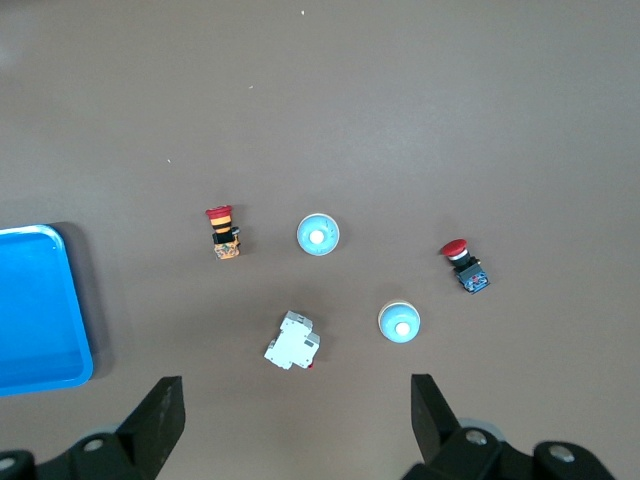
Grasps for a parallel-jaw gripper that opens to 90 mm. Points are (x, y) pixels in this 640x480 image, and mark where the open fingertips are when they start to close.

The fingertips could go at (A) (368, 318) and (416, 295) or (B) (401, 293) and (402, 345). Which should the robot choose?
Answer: B

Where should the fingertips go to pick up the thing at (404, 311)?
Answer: [[374, 330], [422, 309]]

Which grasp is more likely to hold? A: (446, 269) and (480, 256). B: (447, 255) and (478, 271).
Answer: A

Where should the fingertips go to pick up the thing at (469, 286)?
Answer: [[446, 274], [480, 255]]

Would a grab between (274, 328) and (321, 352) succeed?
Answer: Yes

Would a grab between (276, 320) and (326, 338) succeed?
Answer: Yes

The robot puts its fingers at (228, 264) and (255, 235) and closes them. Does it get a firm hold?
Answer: No

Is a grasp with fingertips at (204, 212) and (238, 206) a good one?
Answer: Yes

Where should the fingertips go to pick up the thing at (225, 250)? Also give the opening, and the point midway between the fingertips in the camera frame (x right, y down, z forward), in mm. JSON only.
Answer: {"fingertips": [[209, 234], [246, 227]], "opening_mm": 58, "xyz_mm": [-145, -16, 596]}

